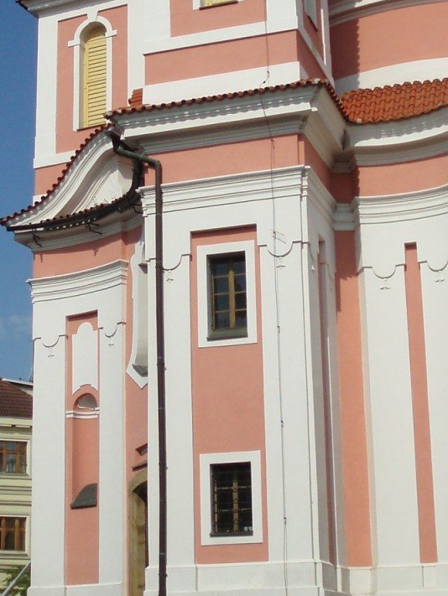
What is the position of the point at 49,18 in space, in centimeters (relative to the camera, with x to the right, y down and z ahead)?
(-370, -591, 2762)

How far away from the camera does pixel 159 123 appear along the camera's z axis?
838 inches

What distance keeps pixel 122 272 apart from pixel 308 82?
5.90 metres

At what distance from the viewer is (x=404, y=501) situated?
2119 cm

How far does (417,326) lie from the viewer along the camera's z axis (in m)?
22.0

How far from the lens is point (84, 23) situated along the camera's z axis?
88.9 feet

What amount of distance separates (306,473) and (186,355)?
266 centimetres

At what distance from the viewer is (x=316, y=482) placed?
63.9 feet

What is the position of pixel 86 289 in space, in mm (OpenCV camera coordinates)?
(-2647, -164, 25268)

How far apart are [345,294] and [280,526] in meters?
4.94

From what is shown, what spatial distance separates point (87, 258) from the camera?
83.6ft

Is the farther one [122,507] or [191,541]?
[122,507]

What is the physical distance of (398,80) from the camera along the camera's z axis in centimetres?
2489

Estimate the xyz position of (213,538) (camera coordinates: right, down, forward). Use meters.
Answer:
(-0.16, 3.58, 19.54)

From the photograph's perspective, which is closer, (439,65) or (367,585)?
(367,585)

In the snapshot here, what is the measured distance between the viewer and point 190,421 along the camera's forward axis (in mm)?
20046

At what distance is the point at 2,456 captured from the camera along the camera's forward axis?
50.4 meters

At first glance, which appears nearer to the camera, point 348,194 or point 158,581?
point 158,581

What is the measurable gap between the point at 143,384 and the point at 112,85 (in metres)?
7.00

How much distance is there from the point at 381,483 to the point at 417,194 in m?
4.98

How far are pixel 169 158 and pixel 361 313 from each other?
4236 mm
